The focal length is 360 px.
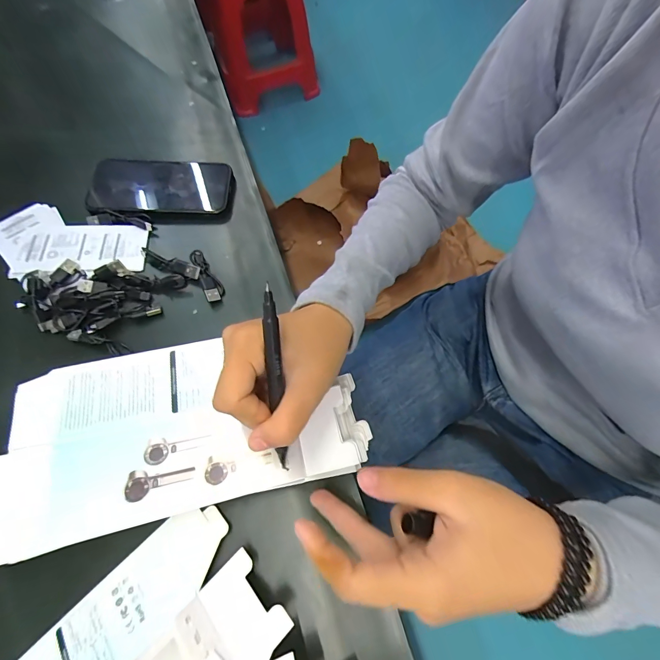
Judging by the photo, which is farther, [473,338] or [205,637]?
[473,338]

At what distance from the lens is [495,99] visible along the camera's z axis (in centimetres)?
24.8

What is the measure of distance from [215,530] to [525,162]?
352mm

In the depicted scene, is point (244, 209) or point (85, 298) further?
point (244, 209)

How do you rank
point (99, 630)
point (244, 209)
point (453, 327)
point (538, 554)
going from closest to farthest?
point (538, 554), point (99, 630), point (244, 209), point (453, 327)

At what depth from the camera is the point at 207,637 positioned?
0.720 feet

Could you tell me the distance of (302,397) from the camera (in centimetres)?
21.7

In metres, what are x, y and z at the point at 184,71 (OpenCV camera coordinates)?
(-0.200, -0.356, 0.502)

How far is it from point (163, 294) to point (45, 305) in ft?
0.340

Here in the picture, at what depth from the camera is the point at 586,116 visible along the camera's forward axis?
190 millimetres

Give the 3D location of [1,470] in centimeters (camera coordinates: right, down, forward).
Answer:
(-21.4, 9.2, 23.8)

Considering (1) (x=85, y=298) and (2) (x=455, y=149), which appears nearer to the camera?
(2) (x=455, y=149)

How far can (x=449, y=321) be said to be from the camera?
1.450 feet

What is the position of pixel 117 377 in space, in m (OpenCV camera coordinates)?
(-0.158, 0.036, 0.271)

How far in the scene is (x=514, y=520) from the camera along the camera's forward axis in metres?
0.183

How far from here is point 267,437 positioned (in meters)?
0.211

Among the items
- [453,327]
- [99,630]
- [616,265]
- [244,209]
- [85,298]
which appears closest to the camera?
[616,265]

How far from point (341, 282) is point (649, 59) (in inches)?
7.53

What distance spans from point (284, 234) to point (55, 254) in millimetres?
915

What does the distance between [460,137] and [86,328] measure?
13.94 inches

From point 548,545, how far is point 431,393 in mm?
239

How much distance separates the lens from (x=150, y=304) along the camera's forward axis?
1.134 feet

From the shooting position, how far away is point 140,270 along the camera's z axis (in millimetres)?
368
